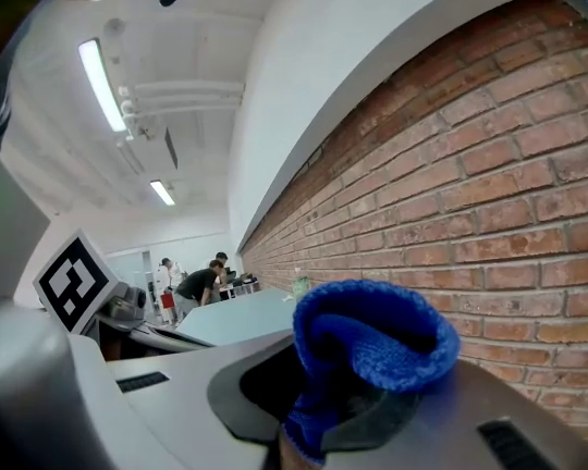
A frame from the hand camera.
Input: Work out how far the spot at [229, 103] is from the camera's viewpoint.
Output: 1.602 metres.
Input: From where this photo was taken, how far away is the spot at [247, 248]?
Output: Close to 2.872 metres.
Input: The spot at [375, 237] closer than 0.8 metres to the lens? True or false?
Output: true
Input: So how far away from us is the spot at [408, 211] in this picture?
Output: 0.362 metres, roughly.
